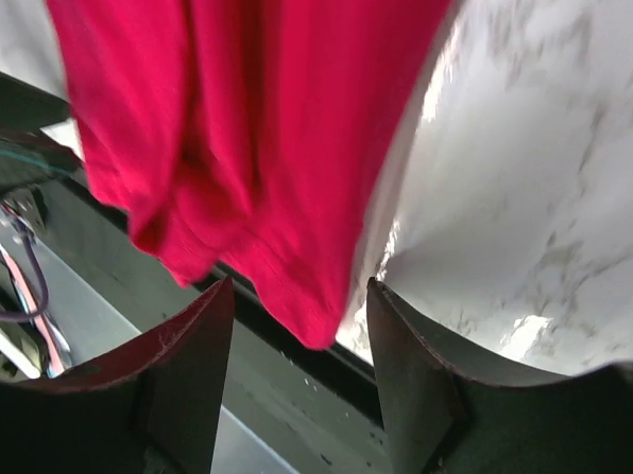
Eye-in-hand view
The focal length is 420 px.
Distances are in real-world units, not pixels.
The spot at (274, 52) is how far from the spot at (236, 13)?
My estimate is 0.6 inches.
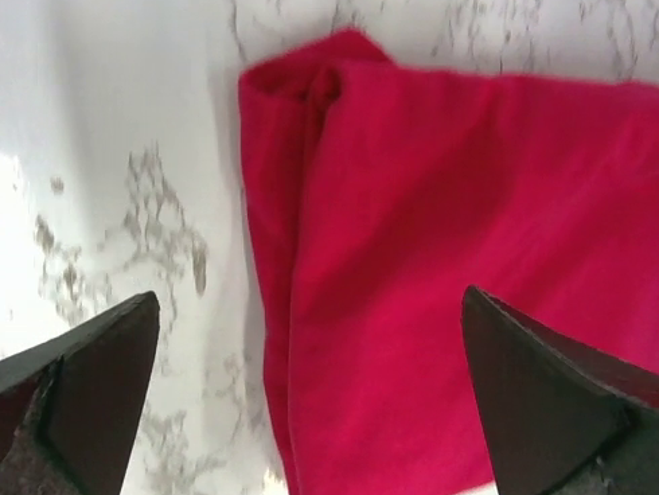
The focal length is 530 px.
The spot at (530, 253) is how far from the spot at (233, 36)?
My estimate is 5.7 inches.
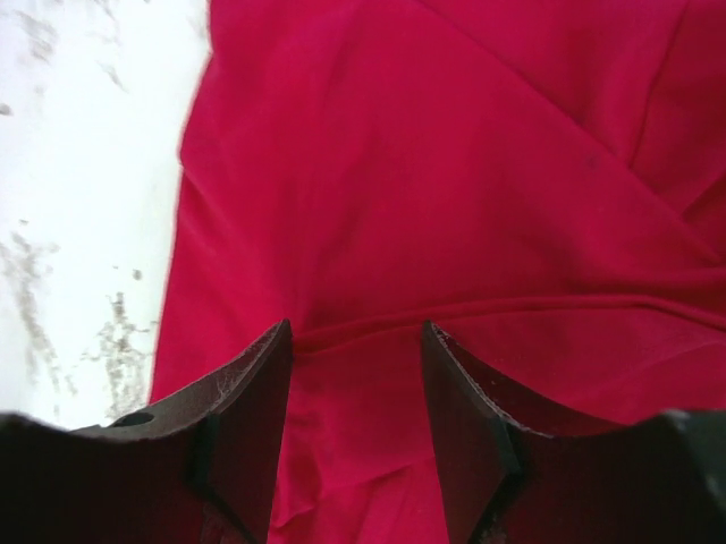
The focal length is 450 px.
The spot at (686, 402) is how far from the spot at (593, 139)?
My estimate is 3.6 inches.
